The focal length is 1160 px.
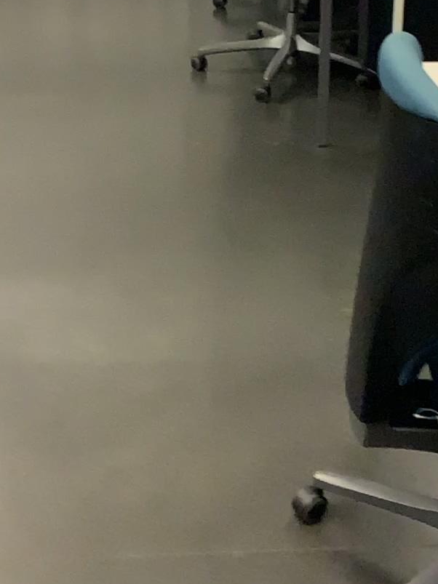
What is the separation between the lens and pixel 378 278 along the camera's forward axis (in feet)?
5.35

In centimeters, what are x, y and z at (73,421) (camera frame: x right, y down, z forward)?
(-29, 26, 243)

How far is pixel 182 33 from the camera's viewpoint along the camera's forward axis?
14.9 feet

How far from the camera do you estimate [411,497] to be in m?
2.13

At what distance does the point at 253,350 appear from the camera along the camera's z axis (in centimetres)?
264

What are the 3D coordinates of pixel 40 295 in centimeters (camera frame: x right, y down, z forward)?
(-43, 1, 285)

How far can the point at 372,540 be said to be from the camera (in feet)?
6.91

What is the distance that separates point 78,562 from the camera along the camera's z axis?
208 centimetres

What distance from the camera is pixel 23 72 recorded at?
4190 mm

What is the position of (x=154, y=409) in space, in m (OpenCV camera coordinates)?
(-0.13, 0.24, 2.46)

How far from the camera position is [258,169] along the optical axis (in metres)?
3.47

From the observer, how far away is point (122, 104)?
3.92 m
